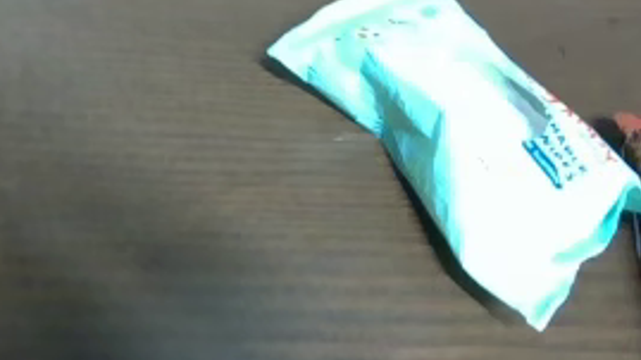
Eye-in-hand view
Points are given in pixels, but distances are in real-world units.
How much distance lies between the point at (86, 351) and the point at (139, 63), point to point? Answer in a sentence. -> That's roughly 10.4cm.
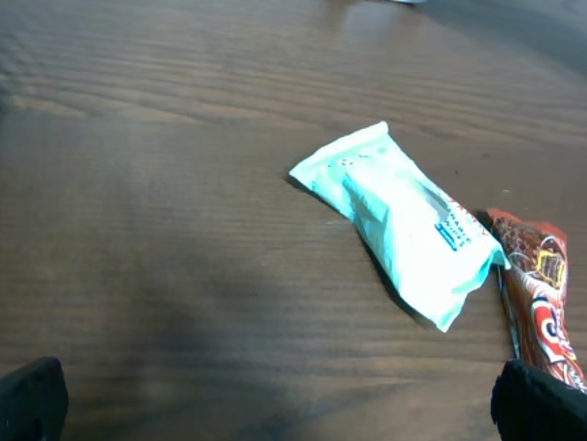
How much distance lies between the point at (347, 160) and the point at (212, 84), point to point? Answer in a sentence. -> That's roughly 12.4cm.
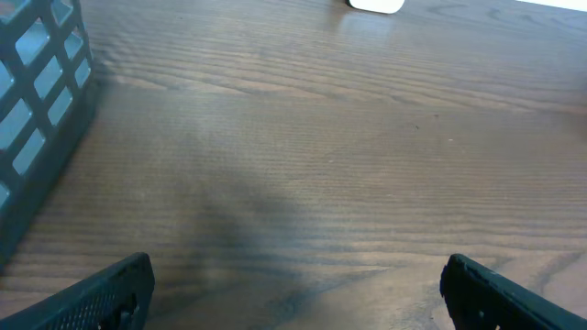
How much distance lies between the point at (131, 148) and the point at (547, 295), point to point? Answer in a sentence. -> That's roughly 34.8cm.
